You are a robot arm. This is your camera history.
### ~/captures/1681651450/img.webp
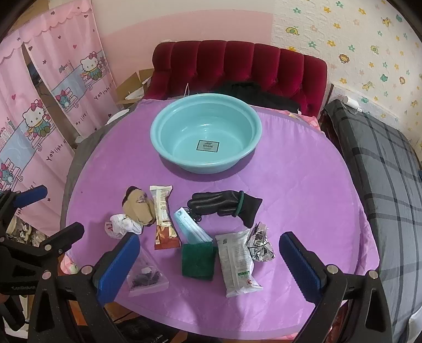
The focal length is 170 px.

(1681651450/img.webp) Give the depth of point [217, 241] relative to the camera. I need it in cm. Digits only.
32.3
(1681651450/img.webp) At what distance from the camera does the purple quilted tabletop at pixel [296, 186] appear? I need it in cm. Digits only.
38.6
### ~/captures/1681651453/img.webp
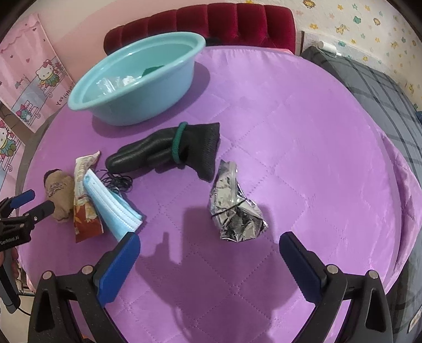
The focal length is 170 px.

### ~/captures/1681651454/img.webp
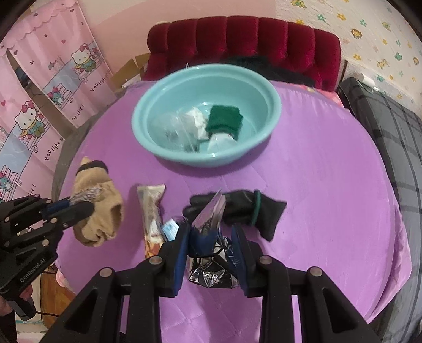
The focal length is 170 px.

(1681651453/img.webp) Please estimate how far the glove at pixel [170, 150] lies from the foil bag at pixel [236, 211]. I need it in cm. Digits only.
9.4
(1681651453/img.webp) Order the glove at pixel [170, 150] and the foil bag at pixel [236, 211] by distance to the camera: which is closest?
foil bag
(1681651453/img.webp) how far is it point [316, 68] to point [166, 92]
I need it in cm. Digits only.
35.7
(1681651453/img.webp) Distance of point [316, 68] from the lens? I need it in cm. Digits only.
29.6
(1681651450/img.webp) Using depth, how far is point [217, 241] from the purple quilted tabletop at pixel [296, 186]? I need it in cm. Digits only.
23.8
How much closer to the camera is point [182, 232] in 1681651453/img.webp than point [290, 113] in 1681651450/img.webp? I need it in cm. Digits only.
42.2
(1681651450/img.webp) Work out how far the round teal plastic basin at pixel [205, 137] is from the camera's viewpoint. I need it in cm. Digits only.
49.4
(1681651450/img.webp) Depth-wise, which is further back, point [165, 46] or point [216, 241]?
point [165, 46]
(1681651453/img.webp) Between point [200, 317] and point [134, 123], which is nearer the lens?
point [200, 317]
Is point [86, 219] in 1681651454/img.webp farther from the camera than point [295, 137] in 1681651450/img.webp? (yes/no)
no
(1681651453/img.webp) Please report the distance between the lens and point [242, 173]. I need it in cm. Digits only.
19.5
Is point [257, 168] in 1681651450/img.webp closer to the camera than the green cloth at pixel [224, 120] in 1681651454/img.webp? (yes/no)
no
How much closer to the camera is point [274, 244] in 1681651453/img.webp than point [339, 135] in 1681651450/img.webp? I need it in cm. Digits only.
75.2
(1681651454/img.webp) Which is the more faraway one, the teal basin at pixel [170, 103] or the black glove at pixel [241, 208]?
teal basin
